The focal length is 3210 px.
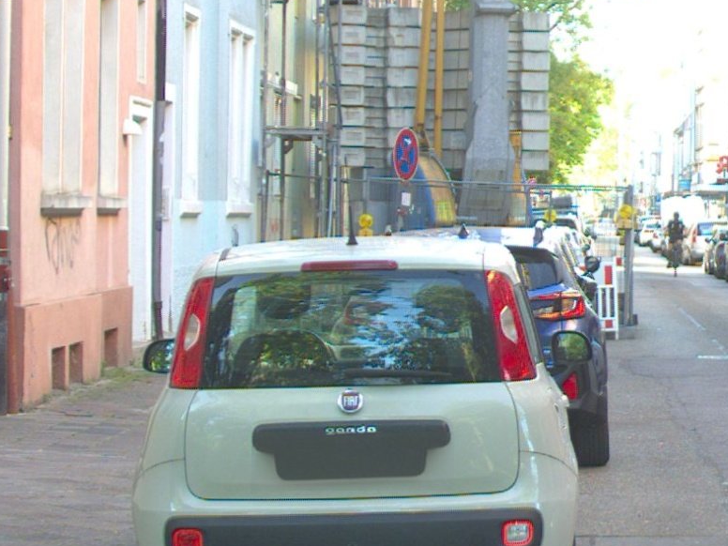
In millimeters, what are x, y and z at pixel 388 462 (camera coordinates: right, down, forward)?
(86, 661, 11291)

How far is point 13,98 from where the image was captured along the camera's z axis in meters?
23.4

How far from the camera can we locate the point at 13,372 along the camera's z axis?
77.7 ft

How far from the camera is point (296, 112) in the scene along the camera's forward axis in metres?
43.4

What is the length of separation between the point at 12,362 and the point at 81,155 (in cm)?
259

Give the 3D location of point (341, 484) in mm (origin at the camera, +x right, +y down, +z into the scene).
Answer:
(-78, 740, 11325)

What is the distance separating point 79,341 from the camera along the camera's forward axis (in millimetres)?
24991

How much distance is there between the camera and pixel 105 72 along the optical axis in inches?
1052

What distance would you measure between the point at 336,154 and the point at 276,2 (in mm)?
10515

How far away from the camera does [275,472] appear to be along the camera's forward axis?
37.2 ft

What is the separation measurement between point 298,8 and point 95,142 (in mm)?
13856

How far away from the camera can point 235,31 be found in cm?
3651

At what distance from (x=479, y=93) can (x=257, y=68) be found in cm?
948

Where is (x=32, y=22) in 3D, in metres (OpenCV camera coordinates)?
(-2.41, -1.80, 23.59)

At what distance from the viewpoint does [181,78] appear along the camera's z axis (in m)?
32.1

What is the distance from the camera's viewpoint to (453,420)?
1135 centimetres

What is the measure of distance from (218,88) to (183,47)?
3714 millimetres

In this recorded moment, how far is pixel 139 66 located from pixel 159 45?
80 centimetres
